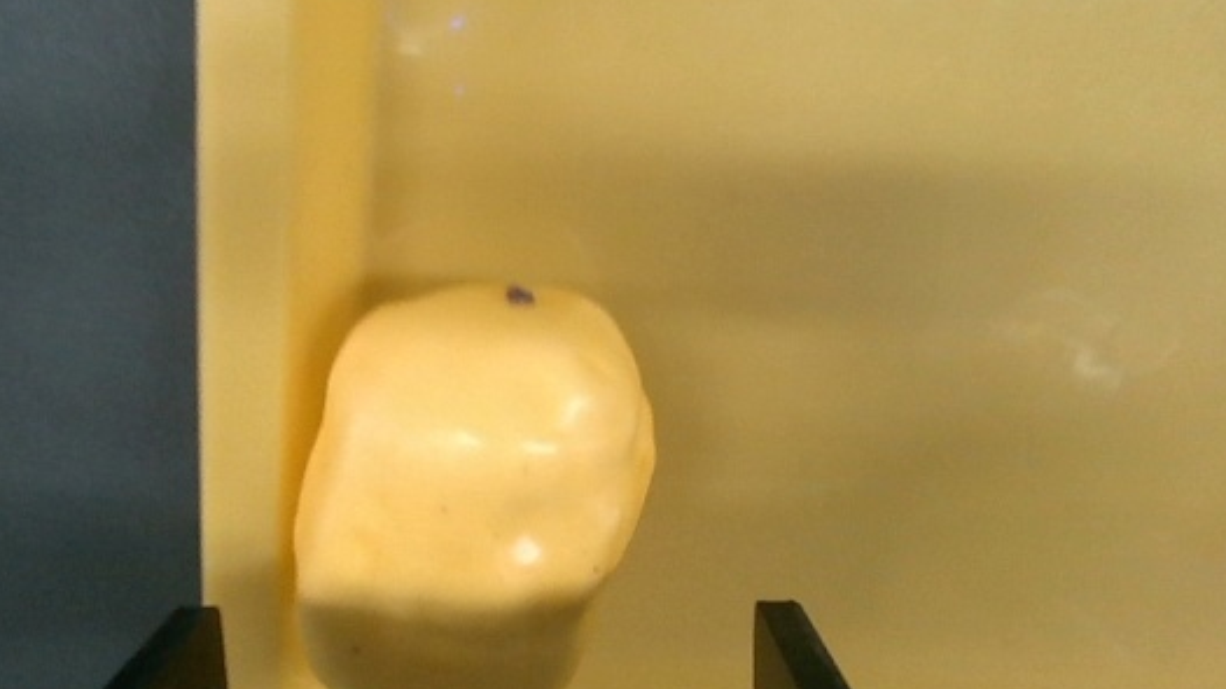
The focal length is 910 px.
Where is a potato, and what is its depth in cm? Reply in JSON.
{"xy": [472, 510], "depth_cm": 14.0}
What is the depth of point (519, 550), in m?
0.142
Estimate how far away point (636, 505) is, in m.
0.155
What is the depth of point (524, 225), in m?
0.171
